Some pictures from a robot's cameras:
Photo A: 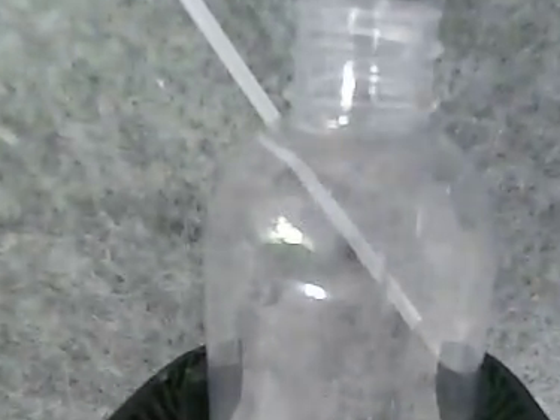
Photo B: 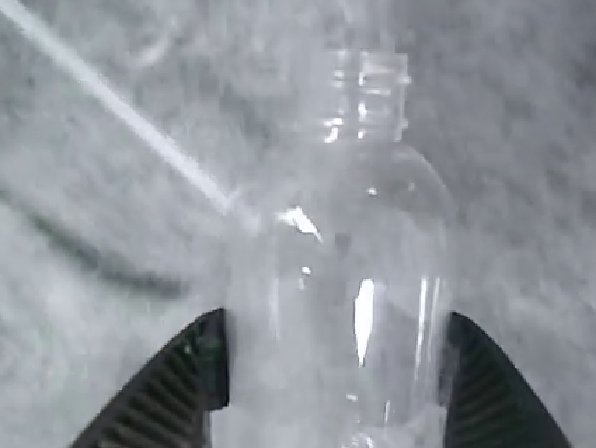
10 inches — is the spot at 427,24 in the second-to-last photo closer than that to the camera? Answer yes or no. yes
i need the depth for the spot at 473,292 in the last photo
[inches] 6.0 inches
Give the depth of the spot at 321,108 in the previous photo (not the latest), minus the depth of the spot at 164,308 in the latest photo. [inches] -1.8 inches
